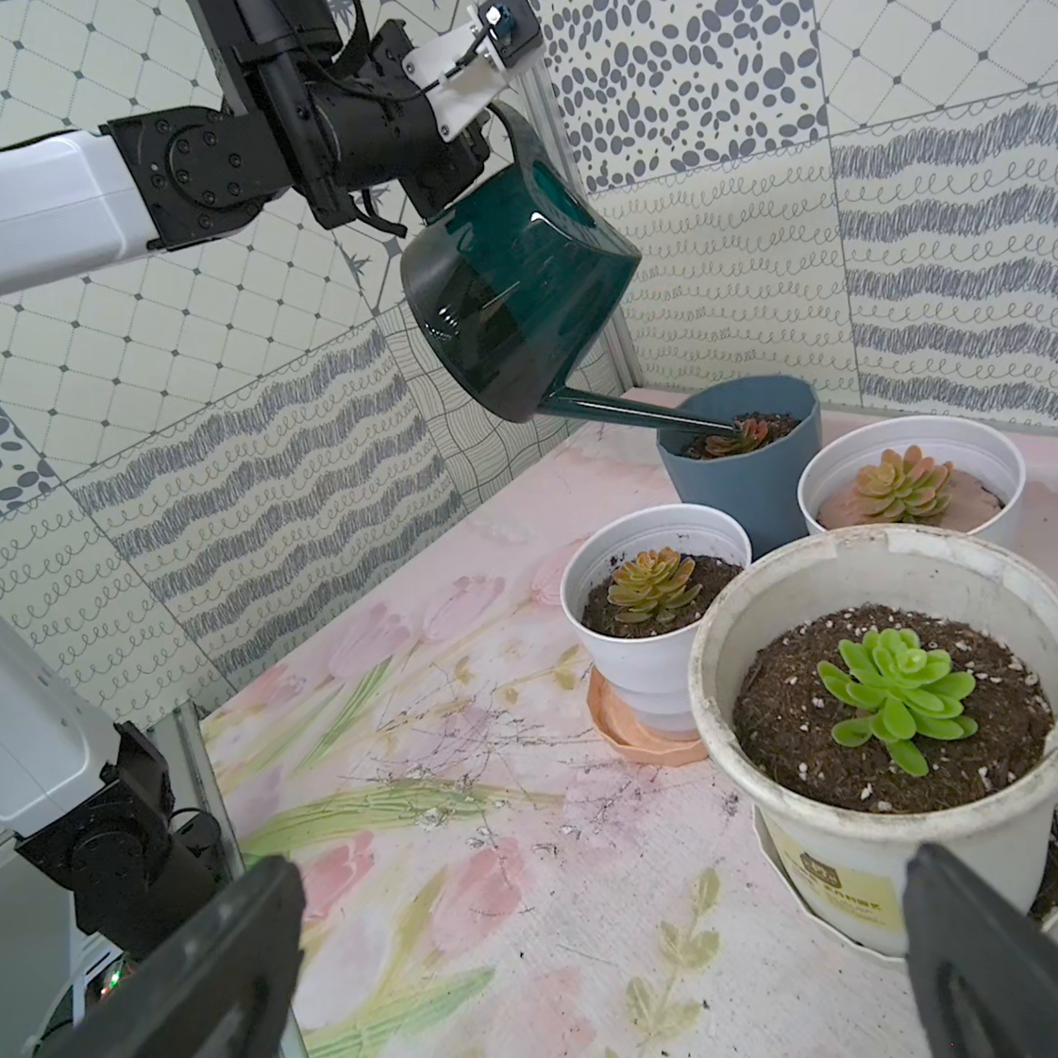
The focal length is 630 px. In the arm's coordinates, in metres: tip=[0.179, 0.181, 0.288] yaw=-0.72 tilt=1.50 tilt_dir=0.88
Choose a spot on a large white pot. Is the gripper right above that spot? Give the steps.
Large white pot: pixel (872, 848)
Where the gripper would land: below the image
Error right in the image ≈ 0.057 m
Error up in the image ≈ 0.086 m
Image right, in the arm's axes = (cos(yaw), sin(yaw)) = (cos(-0.72), sin(-0.72)) = (0.752, -0.659)
Image up, in the arm's axes = (-sin(yaw), cos(yaw)) = (0.659, 0.752)
Move = error right × image right + error up × image up = 0.057 × (0.752, -0.659) + 0.086 × (0.659, 0.752) = (0.100, 0.027) m
New position = tip + move = (0.179, 0.181) + (0.100, 0.027) = (0.279, 0.208) m
Distance to move = √(0.100² + 0.027²) = 0.104 m
Lined up (within 0.02 m)? 0.104 ≥ 0.02, so no
